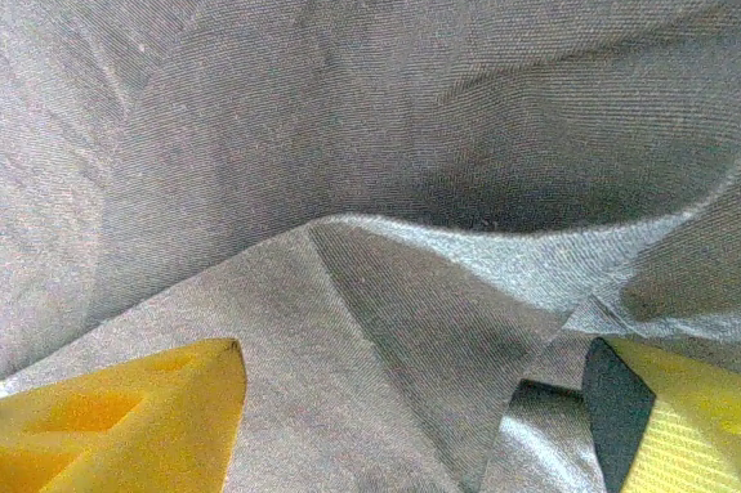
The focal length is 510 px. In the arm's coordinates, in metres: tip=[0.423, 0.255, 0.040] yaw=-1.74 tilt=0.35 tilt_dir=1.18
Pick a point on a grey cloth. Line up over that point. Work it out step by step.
Grey cloth: pixel (414, 135)
Going straight down, the gripper lands at: (441, 318)
Gap right in the image ≈ -0.008 m
Gap up in the image ≈ 0.038 m
Image right, in the arm's axes = (cos(yaw), sin(yaw)) = (cos(-1.74), sin(-1.74)) = (-0.168, -0.986)
Image up, in the arm's axes = (-sin(yaw), cos(yaw)) = (0.986, -0.168)
Move = gap right × image right + gap up × image up = -0.008 × (-0.168, -0.986) + 0.038 × (0.986, -0.168) = (0.039, 0.002) m
New position = tip + move = (0.423, 0.255) + (0.039, 0.002) = (0.462, 0.257) m
Distance to move = √(0.039² + 0.002²) = 0.039 m
Lined up to begin with (within 0.02 m)? 0.039 ≥ 0.02, so no
